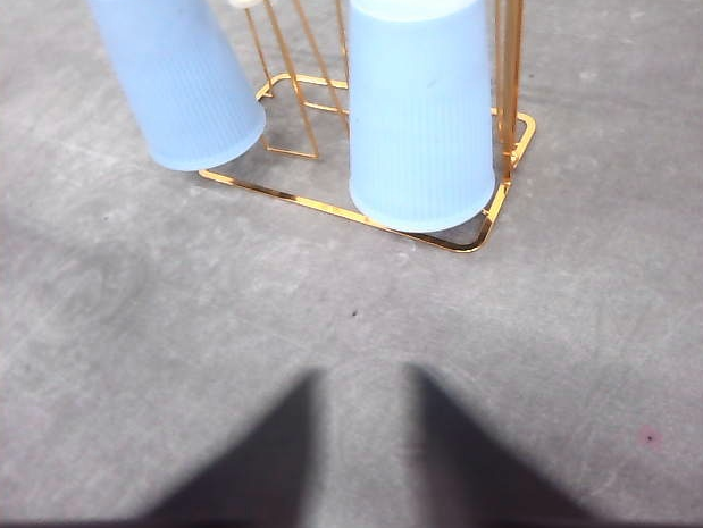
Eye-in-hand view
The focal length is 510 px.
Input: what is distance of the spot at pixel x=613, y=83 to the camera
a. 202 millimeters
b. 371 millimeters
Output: b. 371 millimeters
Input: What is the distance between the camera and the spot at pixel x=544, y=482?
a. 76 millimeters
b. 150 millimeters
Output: a. 76 millimeters
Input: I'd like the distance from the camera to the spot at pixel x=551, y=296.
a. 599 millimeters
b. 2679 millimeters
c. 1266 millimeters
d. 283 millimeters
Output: d. 283 millimeters
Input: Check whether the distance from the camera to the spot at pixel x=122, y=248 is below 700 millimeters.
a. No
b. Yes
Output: b. Yes
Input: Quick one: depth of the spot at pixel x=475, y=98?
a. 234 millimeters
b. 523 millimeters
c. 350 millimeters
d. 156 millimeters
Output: a. 234 millimeters
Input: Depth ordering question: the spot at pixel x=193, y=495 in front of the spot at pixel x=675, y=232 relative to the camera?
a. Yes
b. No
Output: a. Yes
